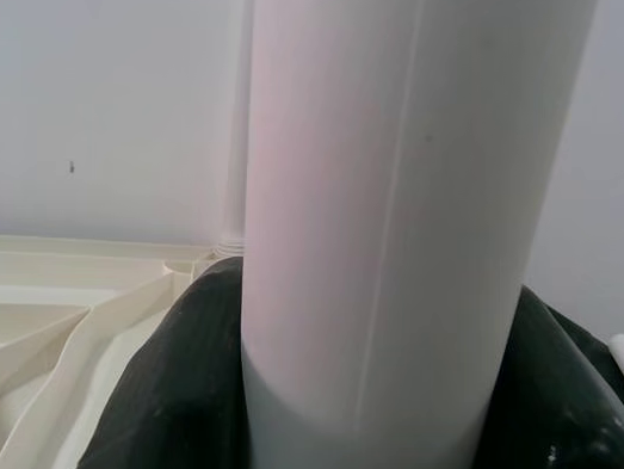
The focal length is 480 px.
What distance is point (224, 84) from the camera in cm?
53.4

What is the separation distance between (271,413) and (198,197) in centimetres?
51.7

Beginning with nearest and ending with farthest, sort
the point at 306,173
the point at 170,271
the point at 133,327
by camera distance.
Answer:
the point at 306,173 < the point at 133,327 < the point at 170,271

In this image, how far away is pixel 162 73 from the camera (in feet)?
1.734

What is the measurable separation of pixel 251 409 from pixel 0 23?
59.7 centimetres

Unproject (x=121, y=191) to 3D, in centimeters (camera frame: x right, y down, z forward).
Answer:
(-22.3, -5.1, 54.9)

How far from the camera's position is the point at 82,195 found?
1.787 ft

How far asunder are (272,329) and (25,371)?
12.44 inches

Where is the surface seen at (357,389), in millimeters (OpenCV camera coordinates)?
(5, 18, 56)

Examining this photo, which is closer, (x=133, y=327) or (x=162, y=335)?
(x=162, y=335)

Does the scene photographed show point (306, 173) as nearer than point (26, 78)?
Yes

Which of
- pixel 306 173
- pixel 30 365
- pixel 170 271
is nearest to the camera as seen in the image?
pixel 306 173

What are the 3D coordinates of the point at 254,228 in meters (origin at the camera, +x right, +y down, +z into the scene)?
(-0.007, -0.001, 0.060)

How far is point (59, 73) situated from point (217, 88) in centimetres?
17.5

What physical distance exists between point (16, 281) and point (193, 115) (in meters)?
0.253

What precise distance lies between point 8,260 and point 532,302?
0.517m

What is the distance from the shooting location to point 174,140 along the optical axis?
1.789 ft

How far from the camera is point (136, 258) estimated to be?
0.495m

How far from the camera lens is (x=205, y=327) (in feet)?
0.205

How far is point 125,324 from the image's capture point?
39.3cm

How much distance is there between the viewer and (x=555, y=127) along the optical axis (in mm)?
58

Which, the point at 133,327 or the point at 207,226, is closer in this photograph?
the point at 133,327

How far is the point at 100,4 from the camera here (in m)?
0.504
